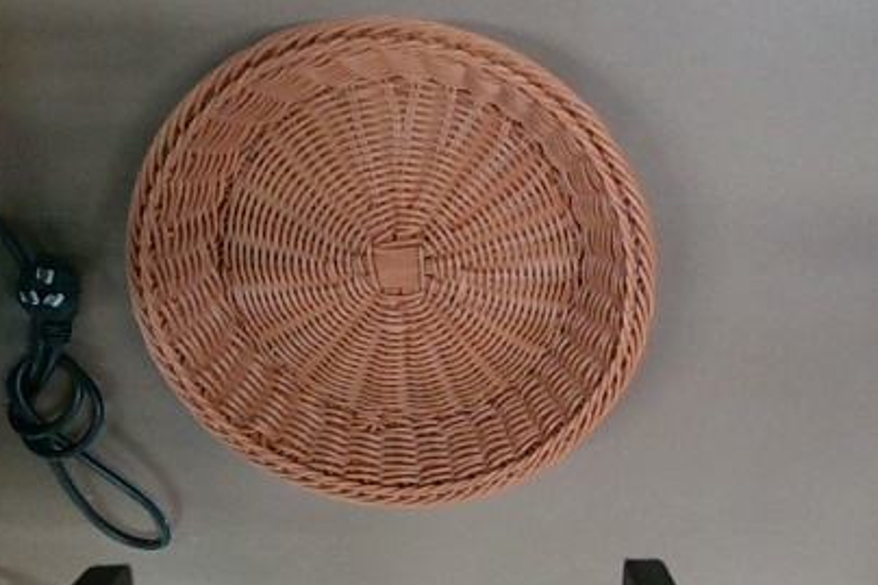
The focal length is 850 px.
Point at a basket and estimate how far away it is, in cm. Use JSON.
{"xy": [390, 233], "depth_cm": 50.1}
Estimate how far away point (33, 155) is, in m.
0.500
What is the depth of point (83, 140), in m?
0.496
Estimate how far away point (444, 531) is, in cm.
60.9
